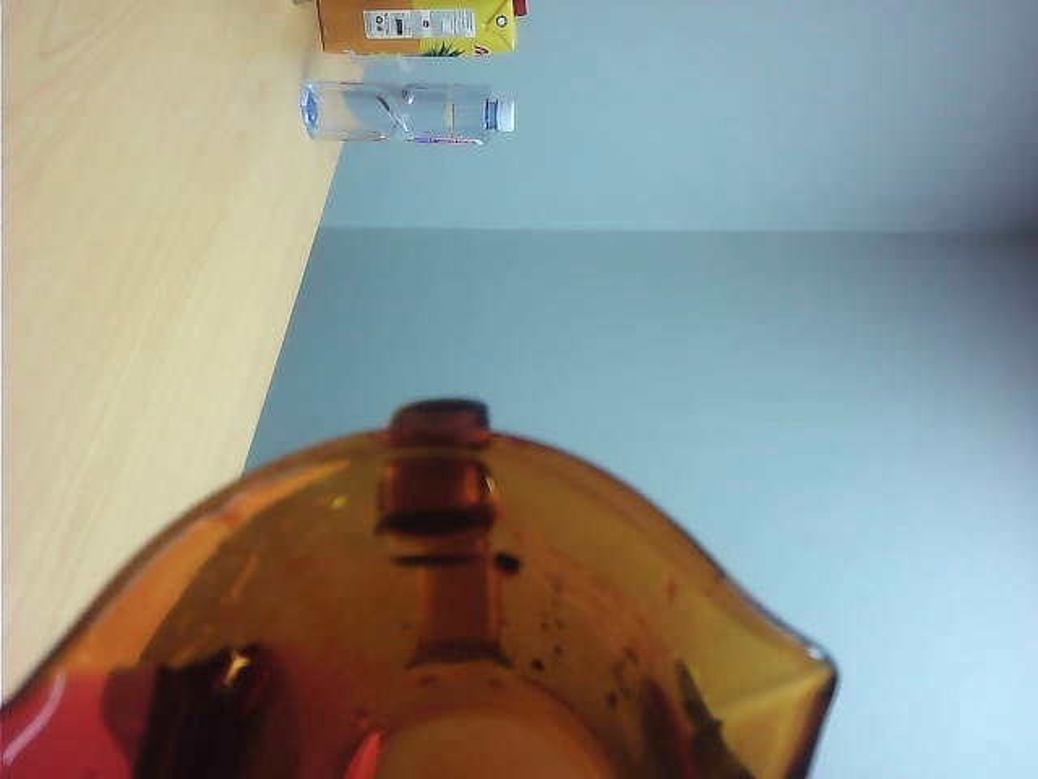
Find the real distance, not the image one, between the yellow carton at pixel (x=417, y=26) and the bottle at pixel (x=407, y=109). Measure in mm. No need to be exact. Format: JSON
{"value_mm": 112}
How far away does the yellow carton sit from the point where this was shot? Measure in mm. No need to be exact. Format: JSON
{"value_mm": 849}
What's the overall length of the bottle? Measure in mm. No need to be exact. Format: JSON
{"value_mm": 235}
